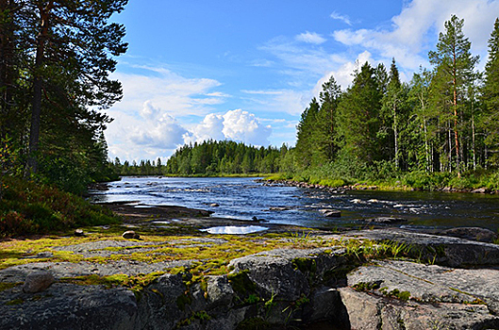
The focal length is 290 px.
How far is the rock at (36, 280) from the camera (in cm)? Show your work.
Edges: (23, 285), (54, 279)
Physical size ≈ 33.1 cm
Apparent size = √((54 - 23)² + (285 - 279)²) = 32 px
Depth = focal length · physical size / apparent size = 290 · 33.1 / 32 = 300.0 cm
